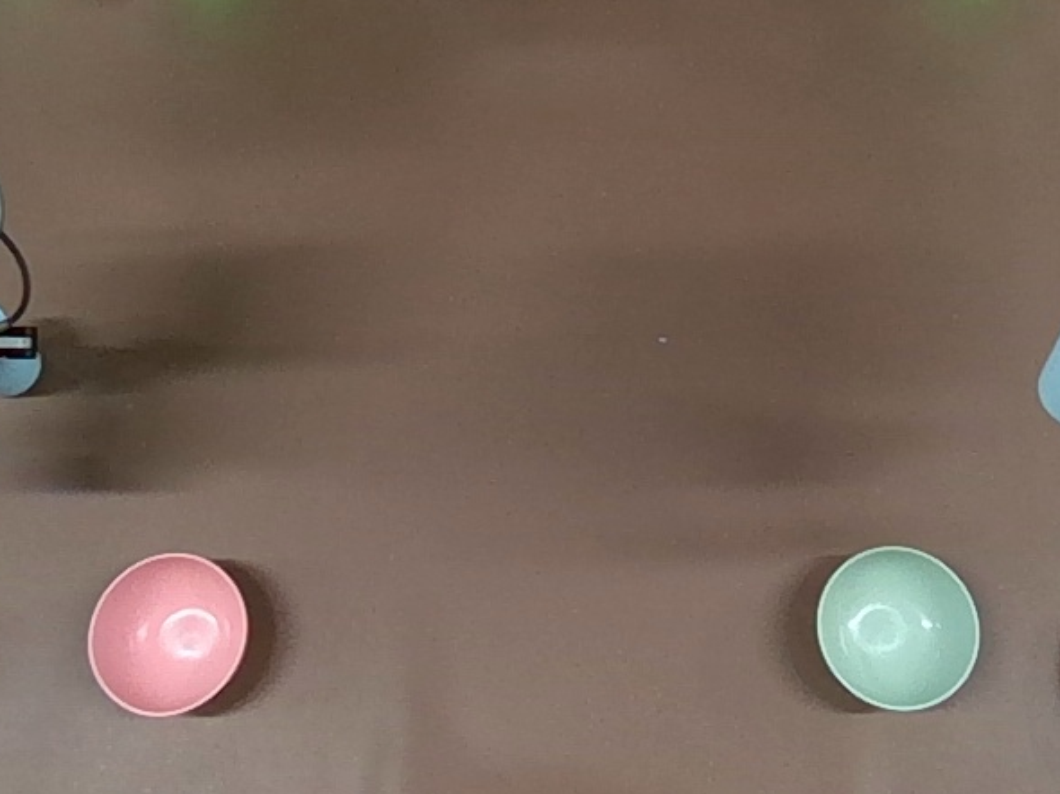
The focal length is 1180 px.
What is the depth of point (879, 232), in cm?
115.8
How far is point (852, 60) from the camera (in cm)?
123.0
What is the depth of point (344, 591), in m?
1.05
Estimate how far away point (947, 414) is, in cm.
109.2
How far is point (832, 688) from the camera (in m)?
1.00
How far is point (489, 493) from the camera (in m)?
1.08
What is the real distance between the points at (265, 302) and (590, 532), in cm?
38.7
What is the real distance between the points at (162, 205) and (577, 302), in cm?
43.4
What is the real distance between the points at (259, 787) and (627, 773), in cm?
31.1
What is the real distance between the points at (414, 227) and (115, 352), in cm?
31.0
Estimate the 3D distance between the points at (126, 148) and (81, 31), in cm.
15.2
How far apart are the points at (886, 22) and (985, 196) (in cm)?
21.7
